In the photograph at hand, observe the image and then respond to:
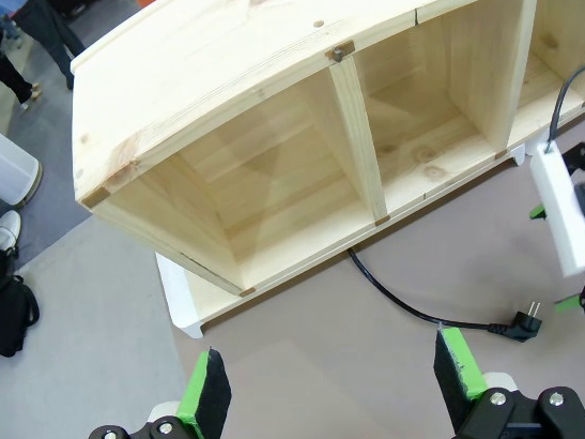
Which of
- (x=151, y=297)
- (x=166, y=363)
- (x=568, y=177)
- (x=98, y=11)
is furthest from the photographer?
(x=98, y=11)

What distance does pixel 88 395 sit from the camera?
4.901 ft

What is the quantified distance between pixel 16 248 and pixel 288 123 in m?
2.33

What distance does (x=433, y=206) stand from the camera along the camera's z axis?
51.6cm

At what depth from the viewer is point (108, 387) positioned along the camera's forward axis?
148.2cm

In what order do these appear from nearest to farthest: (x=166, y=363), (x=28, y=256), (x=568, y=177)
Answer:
1. (x=568, y=177)
2. (x=166, y=363)
3. (x=28, y=256)

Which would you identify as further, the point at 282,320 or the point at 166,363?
the point at 166,363

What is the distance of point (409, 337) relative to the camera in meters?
0.46

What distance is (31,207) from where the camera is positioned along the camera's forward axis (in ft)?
7.00

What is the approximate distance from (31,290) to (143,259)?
2.903 ft

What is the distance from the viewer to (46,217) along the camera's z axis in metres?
2.04

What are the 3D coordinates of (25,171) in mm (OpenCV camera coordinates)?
(-1710, -326, 2064)

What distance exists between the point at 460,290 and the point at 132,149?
1.357 ft

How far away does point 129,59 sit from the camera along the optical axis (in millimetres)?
287

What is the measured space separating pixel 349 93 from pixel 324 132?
0.20m

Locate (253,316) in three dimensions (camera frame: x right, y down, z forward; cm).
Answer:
(-5.4, 13.5, 53.0)

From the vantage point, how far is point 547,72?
0.47 m

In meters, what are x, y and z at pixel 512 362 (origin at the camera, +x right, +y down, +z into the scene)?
(0.273, 0.173, 0.402)

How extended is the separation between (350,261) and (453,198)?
0.17 metres

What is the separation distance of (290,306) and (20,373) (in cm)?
204.2

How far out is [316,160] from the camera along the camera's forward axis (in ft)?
1.71

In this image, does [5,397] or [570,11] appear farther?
[5,397]

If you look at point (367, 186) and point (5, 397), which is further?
point (5, 397)
